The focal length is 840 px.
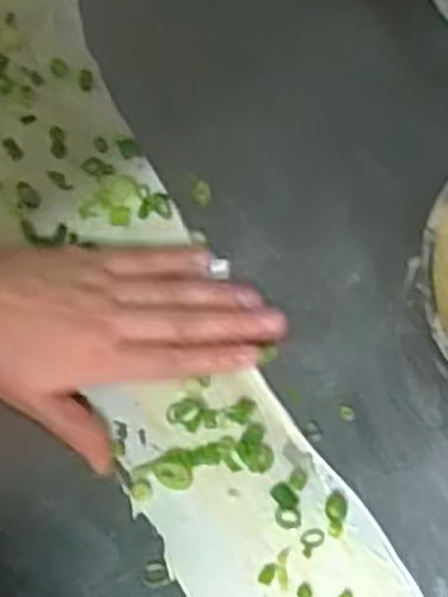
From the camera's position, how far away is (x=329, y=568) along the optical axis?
0.410m

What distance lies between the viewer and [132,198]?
515mm

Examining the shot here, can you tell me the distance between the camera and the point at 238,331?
0.456 m

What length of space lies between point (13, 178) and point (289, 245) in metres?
0.171

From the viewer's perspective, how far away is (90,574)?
0.432 metres

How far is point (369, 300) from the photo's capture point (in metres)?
0.468

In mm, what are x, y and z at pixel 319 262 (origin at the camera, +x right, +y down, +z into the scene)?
(54, -19, 476)

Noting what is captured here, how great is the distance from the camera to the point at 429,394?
0.442 m

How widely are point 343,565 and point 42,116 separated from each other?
0.323 m

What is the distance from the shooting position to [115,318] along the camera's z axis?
455 millimetres

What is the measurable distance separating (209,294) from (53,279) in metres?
0.081

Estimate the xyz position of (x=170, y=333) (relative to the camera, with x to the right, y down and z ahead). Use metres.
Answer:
(-0.028, 0.020, 0.456)

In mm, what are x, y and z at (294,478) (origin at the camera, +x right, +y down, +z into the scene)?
(37, 94, 434)

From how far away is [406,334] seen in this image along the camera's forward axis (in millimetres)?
456

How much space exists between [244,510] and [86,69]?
286 millimetres

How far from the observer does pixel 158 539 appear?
1.420ft

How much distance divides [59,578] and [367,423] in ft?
0.597

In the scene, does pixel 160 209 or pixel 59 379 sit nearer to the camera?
pixel 59 379

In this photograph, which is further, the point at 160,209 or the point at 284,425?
the point at 160,209

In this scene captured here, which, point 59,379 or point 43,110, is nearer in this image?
point 59,379

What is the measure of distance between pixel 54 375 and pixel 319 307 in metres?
0.146
